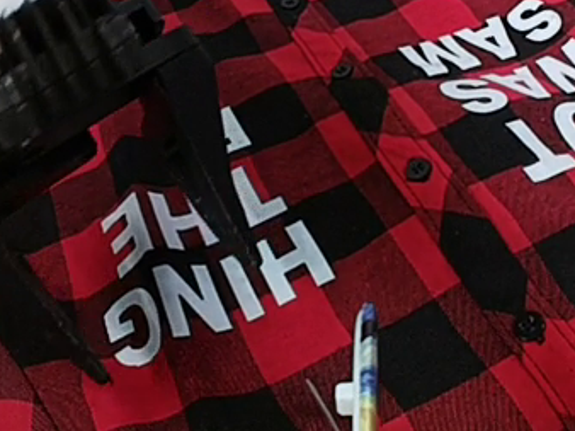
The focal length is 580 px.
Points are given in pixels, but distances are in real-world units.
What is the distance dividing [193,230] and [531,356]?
0.523 feet

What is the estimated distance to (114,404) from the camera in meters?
0.216

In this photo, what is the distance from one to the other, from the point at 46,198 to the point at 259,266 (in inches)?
5.08

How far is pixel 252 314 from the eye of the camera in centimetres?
24.1

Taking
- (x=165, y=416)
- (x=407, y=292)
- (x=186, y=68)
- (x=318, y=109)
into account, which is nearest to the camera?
(x=186, y=68)

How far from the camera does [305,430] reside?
0.206 metres

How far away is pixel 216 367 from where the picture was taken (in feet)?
0.742

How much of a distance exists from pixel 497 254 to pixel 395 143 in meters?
0.076

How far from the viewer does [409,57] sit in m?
0.319

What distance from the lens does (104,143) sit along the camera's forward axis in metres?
0.306

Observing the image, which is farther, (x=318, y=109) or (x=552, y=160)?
(x=318, y=109)

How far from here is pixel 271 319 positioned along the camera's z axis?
0.782 feet

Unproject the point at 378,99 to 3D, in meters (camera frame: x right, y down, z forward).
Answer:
(0.047, -0.059, 0.291)

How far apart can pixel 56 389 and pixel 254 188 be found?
0.430 ft

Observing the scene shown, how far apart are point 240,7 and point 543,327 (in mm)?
276

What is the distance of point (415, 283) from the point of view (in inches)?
9.18

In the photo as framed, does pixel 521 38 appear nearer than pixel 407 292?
No

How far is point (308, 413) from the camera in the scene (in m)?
0.211

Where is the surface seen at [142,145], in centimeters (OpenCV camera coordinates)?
(-7.8, -3.6, 30.2)

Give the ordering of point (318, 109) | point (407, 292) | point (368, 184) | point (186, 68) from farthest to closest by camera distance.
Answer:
point (318, 109)
point (368, 184)
point (407, 292)
point (186, 68)

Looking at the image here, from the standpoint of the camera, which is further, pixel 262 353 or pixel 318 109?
pixel 318 109

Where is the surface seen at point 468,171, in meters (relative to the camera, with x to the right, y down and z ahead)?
(0.082, -0.020, 0.252)

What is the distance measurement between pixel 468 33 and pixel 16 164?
26.4 centimetres
